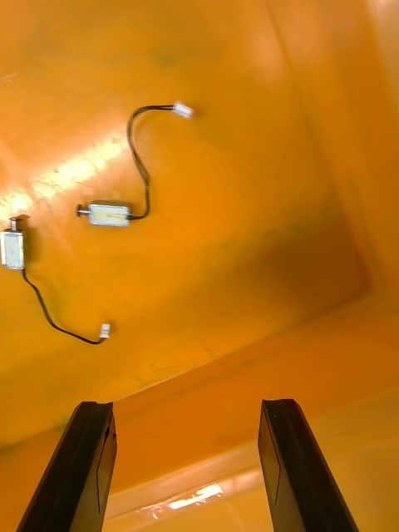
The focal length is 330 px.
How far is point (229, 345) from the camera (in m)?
0.212
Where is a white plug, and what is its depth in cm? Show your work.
Position in the image: (178, 108)
Edge pixels: (173, 105), (192, 115)
Apparent span = √((192 − 173)² + (115 − 105)²) = 21 px
Actual span ≈ 1.0 cm
Distance from the camera = focal length × actual span ÷ apparent span = 330 × 1.0 ÷ 21 = 15.7 cm
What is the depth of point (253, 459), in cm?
15.6
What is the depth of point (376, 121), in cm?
12.6
